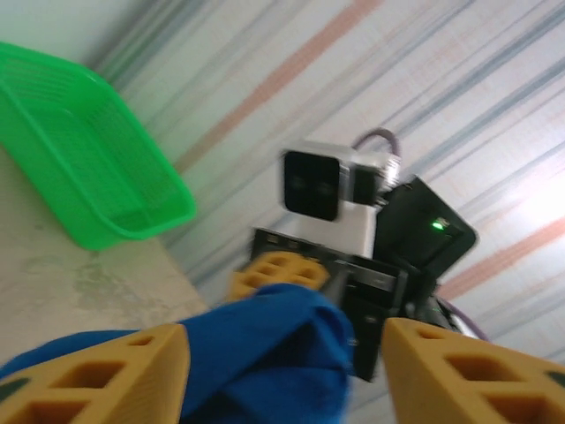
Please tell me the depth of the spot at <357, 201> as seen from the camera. Looks like 0.207 metres.
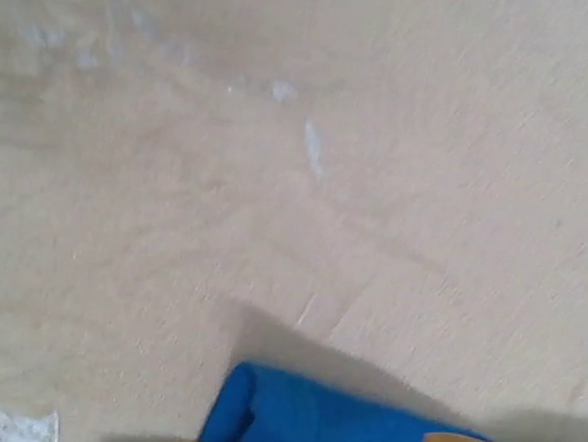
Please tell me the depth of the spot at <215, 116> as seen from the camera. Looks like 0.151 metres.
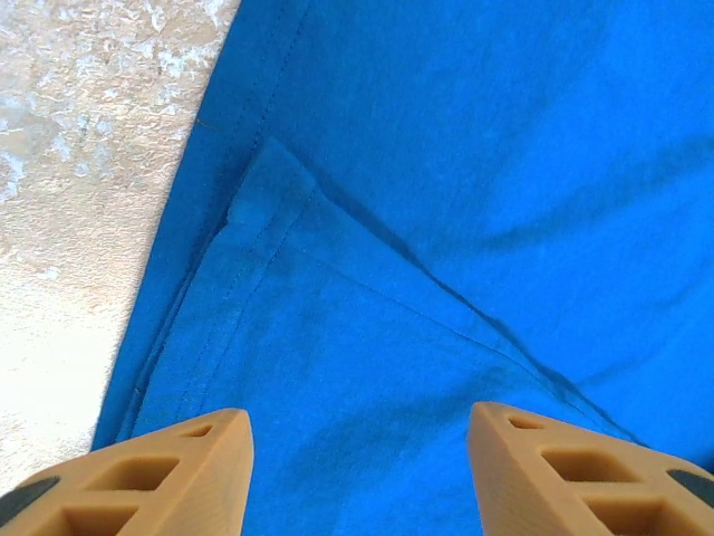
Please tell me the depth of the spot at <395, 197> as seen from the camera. Looks like 0.154 metres.
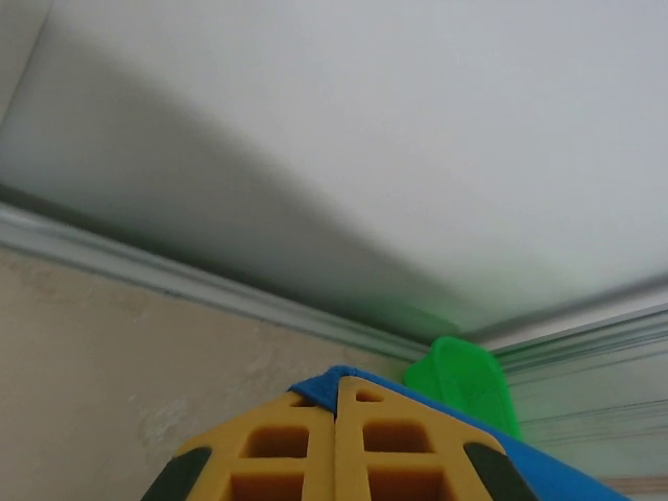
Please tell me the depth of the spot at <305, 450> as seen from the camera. Looks like 0.071 metres.
